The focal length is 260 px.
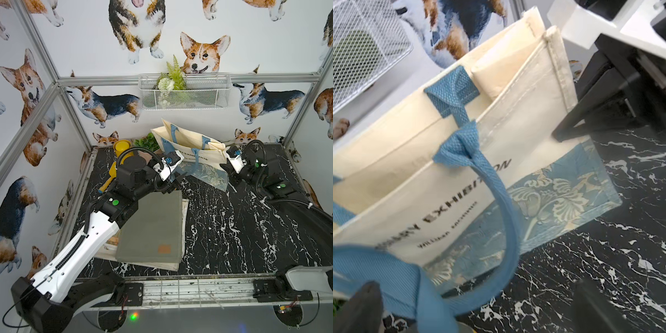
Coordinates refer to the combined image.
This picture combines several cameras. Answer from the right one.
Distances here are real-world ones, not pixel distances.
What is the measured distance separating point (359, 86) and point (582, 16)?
32.7 cm

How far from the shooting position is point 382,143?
0.723 ft

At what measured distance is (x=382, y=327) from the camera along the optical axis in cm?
47.4

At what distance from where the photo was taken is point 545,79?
7.47 inches

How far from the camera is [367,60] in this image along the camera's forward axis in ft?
1.21

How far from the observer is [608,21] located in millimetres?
168

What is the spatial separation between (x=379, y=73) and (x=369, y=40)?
0.05 m

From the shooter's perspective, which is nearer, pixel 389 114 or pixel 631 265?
pixel 389 114

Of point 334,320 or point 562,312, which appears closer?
point 334,320

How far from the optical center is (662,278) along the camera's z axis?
405 mm

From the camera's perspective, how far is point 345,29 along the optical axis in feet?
1.11

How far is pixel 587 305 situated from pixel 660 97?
177 mm

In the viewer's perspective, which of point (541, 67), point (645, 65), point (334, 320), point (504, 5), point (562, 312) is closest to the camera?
point (334, 320)

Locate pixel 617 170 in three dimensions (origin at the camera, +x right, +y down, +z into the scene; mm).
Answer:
(229, 6, 542)

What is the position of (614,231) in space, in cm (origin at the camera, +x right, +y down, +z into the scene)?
(19.1, 10.0, 46.7)

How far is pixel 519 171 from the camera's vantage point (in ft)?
0.91

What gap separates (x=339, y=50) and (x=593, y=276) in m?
0.49

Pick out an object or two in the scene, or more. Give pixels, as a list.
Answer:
- blue handle (502,201)
